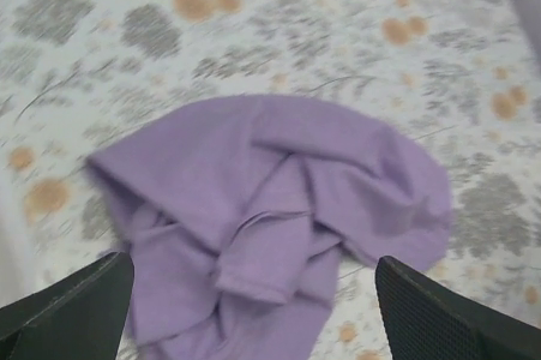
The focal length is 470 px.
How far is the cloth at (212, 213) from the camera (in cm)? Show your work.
Actual size ≈ 24.3 cm
Edges: (132, 135), (324, 323)
Size in pixels = √((324 − 132)² + (323 − 135)²) = 269 px
Depth = focal length × actual size ÷ size in pixels = 470 × 24.3 ÷ 269 = 42.5 cm
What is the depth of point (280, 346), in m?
0.408
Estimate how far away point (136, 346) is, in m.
0.385
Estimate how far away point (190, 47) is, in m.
0.478
